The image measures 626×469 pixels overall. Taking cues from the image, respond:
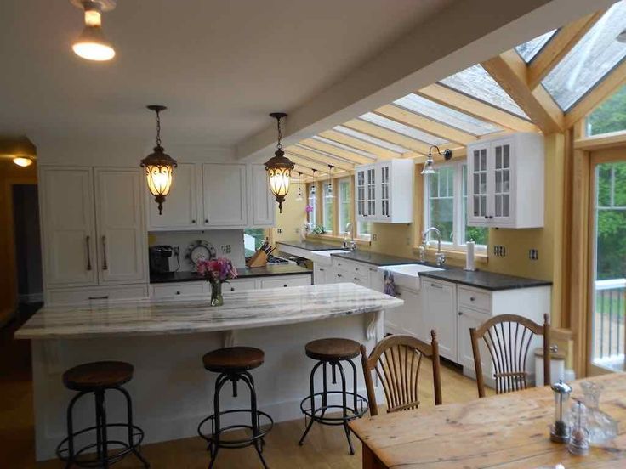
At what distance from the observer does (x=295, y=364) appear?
11.2 feet

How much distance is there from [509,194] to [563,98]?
0.86 meters

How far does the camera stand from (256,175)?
5.53 m

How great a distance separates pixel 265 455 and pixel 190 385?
72cm

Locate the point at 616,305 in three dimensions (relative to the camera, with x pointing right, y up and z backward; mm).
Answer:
(2397, -561, -3625)

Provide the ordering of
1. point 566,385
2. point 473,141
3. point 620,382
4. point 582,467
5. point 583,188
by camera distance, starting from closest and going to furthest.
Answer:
point 582,467 → point 566,385 → point 620,382 → point 583,188 → point 473,141

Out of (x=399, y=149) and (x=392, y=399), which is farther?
(x=399, y=149)

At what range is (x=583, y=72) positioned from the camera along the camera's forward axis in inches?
131

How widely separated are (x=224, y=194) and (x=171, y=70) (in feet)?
9.30

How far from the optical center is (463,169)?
5117 mm

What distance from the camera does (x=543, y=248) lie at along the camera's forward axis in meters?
3.99

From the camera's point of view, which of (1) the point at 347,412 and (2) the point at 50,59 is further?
(1) the point at 347,412

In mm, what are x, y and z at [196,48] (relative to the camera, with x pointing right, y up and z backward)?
(-577, 916, -2262)

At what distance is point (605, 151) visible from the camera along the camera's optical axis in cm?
360

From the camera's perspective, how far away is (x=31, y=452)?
2979mm

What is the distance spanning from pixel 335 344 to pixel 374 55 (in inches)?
71.2

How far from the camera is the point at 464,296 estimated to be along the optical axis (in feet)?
13.4

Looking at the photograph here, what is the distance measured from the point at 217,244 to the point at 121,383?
10.5 feet

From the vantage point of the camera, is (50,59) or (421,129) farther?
(421,129)

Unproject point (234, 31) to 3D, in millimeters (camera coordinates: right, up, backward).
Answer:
(-352, 913, -2055)

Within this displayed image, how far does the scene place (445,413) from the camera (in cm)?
183

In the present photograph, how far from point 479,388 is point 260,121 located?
2.80 m

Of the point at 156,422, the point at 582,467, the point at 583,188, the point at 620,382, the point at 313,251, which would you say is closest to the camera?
the point at 582,467
